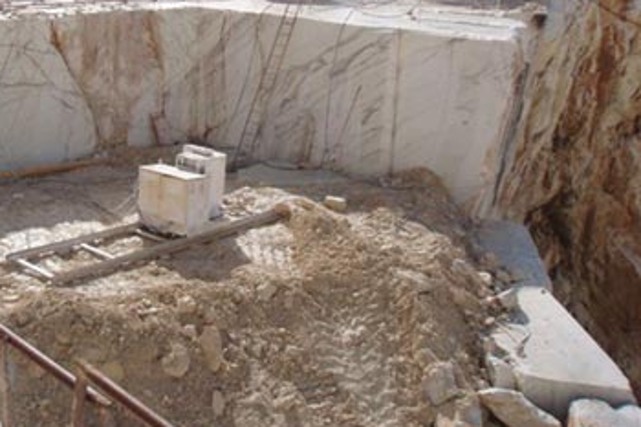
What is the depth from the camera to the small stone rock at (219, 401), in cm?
717.8
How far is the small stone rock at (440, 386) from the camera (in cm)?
745.3
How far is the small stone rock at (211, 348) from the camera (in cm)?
746.5
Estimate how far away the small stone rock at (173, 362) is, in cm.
727.7
